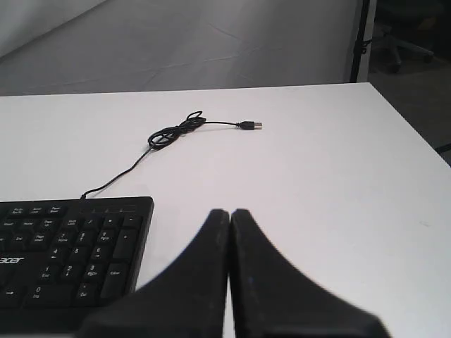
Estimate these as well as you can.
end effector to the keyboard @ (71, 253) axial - 0.162m
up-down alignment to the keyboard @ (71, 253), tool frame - down by 0.117m
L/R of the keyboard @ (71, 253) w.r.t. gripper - left
